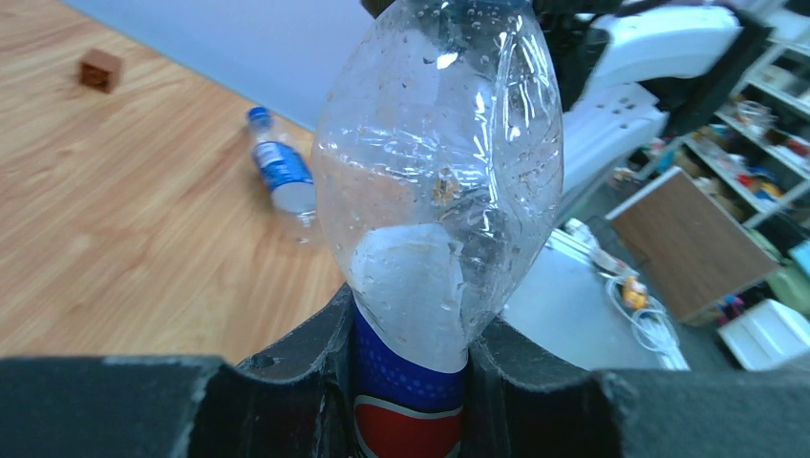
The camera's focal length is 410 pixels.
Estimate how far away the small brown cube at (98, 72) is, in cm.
48.8
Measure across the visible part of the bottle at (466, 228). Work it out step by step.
Physical size ≈ 5.1 cm
Edges: (323, 228), (552, 228)
Size in the image = 552 - 323 = 229 px
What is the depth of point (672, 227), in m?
3.357
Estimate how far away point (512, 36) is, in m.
0.085
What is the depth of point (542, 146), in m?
0.088
